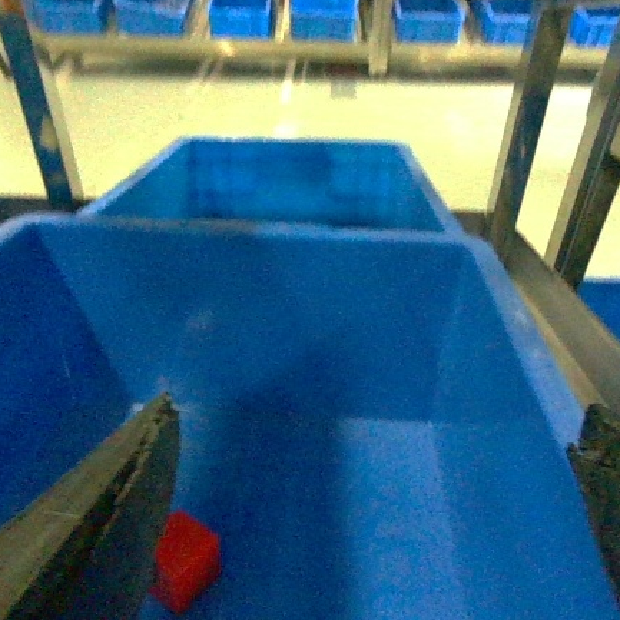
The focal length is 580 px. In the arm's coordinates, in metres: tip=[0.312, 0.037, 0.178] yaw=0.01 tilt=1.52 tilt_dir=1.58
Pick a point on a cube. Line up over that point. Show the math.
Cube: pixel (183, 562)
Spot straight below the gripper: below the picture
Offset right in the picture ≈ -0.090 m
Offset up in the picture ≈ 0.112 m
Picture right, in the arm's axes = (cos(yaw), sin(yaw)) = (cos(0.01), sin(0.01)) = (1.000, 0.010)
Picture up, in the arm's axes = (-sin(yaw), cos(yaw)) = (-0.010, 1.000)
Move = offset right × picture right + offset up × picture up = -0.090 × (1.000, 0.010) + 0.112 × (-0.010, 1.000) = (-0.091, 0.111) m
Target = tip + move = (0.312, 0.037) + (-0.091, 0.111) = (0.221, 0.148) m
Length of the move = √((-0.091)² + 0.111²) = 0.144 m
Lined up before moving (within 0.02 m)? 0.144 ≥ 0.02, so no
